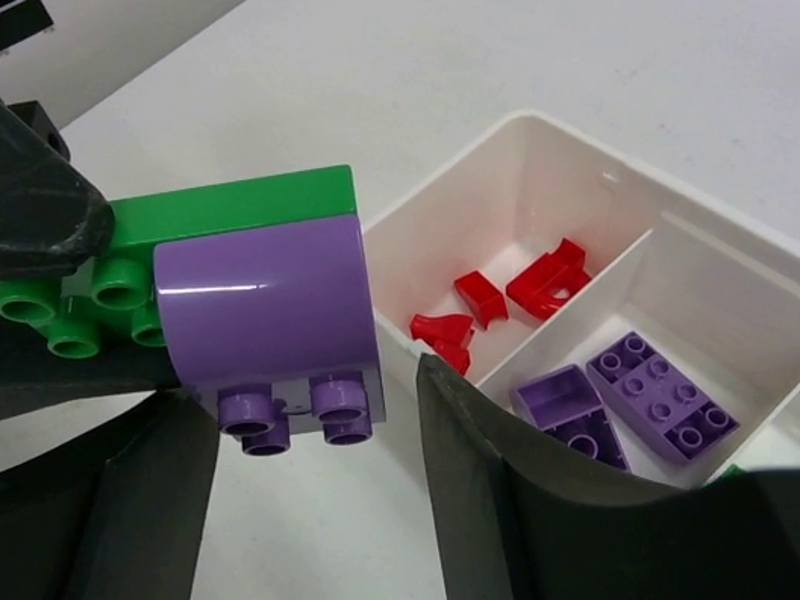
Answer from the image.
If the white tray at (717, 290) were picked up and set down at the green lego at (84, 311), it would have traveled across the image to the left.
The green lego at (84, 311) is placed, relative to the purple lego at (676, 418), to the left in this shot.
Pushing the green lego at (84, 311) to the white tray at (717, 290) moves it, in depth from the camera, farther
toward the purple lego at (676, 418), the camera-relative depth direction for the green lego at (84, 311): farther
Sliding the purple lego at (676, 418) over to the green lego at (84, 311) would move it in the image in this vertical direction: up.
